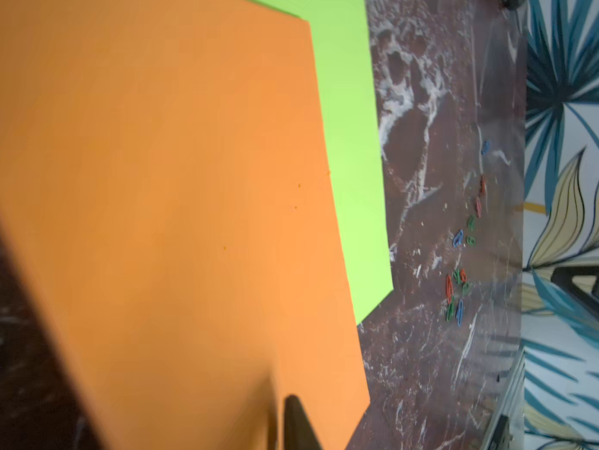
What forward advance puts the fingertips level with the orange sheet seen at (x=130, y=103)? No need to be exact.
1 inch
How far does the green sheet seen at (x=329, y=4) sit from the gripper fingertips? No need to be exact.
7 inches
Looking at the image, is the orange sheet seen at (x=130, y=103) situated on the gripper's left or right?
left
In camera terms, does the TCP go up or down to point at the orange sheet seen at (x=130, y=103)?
up
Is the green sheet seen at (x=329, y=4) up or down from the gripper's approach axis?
up
